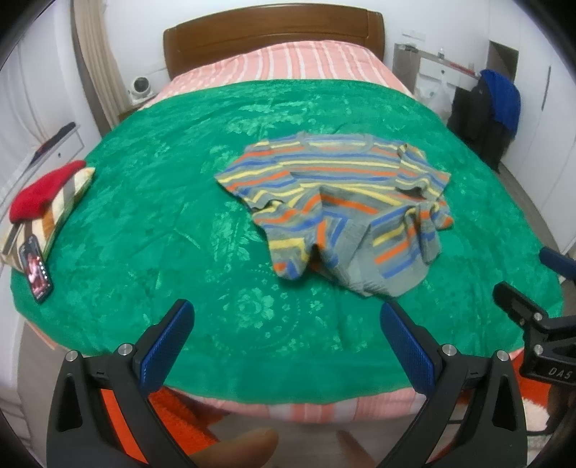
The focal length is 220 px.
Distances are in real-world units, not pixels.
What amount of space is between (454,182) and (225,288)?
0.48 metres

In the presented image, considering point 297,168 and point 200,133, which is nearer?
point 297,168

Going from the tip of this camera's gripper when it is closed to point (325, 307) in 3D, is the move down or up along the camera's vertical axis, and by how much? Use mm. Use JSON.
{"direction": "down", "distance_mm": 42}

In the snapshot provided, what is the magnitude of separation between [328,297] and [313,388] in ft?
0.34

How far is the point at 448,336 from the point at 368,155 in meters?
0.36

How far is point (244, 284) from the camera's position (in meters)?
0.26

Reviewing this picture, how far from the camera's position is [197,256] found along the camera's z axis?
0.928 feet

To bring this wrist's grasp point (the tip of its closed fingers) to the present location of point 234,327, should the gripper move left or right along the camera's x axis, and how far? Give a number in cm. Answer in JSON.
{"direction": "left", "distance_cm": 5.4}

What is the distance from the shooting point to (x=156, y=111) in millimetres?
789

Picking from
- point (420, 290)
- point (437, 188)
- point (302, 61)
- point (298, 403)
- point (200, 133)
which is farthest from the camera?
point (302, 61)

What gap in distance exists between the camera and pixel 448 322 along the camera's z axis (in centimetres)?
20.5

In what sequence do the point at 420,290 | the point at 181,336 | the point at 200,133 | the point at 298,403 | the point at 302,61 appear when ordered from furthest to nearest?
1. the point at 302,61
2. the point at 200,133
3. the point at 420,290
4. the point at 298,403
5. the point at 181,336

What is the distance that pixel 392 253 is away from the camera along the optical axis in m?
0.27

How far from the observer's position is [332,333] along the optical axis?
0.21 m

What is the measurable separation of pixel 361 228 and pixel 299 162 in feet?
0.63

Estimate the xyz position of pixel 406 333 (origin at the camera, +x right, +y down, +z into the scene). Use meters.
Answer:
(0.052, 0.041, 0.078)

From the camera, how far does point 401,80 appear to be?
1318 mm

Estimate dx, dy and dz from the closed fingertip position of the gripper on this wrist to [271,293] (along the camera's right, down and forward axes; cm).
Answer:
(-1.4, 2.8, 11.7)

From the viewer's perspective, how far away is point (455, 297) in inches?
8.70

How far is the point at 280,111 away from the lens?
1.952 ft

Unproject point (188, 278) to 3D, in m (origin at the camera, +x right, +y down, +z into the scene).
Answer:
(-0.122, 0.051, 0.262)

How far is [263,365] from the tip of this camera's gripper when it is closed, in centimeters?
11.8

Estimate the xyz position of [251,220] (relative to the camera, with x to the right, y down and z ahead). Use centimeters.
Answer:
(-4.7, -2.6, 31.8)

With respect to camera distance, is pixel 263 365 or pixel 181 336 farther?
pixel 263 365

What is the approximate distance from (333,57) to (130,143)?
1316mm

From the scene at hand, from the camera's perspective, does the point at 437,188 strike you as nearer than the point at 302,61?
Yes

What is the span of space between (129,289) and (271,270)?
205 millimetres
